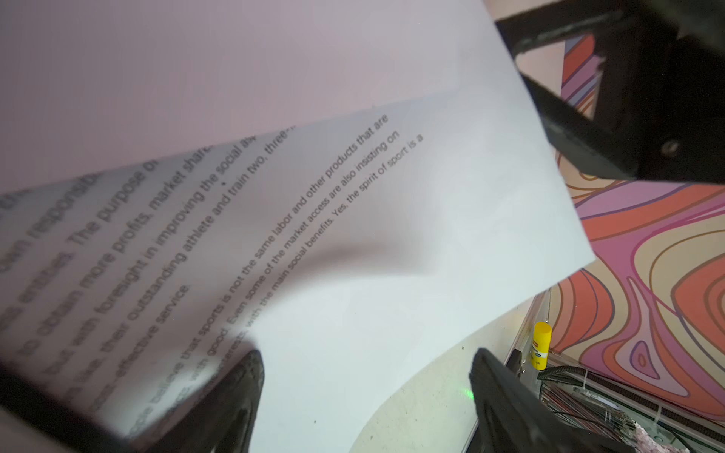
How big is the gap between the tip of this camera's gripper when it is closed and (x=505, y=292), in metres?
0.08

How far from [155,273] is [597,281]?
2.100ft

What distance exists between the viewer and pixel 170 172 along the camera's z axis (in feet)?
0.22

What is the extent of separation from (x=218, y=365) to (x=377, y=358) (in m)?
0.08

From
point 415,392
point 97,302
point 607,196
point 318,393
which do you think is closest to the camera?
point 97,302

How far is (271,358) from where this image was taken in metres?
0.10

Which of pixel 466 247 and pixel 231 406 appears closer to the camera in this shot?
pixel 231 406

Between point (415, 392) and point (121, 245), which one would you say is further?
point (415, 392)

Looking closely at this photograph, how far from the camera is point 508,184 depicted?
0.312ft

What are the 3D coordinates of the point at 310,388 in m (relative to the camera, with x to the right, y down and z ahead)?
(-0.025, 0.071, 0.115)

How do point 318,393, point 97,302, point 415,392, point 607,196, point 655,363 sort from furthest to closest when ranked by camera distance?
point 655,363
point 607,196
point 415,392
point 318,393
point 97,302

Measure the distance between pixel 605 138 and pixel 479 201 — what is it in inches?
2.11

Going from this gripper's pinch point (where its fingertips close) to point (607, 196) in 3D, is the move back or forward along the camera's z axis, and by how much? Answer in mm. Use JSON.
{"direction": "forward", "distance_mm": 305}

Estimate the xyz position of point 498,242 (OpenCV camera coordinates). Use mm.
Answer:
(57, 8, 109)

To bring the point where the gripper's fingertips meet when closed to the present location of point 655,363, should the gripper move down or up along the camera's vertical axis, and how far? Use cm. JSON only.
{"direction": "down", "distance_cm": 19.6}

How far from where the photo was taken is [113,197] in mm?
61

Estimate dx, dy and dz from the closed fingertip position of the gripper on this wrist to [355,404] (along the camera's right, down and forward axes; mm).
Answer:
(-4, 40, 40)

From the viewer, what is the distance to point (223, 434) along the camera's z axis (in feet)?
0.25

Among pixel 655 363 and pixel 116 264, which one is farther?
pixel 655 363

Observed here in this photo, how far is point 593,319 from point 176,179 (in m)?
0.71

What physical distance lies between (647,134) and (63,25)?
0.589 ft

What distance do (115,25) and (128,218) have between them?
0.04 meters

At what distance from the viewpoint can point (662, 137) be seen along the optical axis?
9.8 centimetres

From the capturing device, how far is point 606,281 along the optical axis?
18.08 inches

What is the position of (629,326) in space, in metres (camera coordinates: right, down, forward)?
(0.494, 0.181, 0.471)

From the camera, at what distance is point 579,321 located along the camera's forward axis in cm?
53.7

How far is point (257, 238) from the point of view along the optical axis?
87 mm
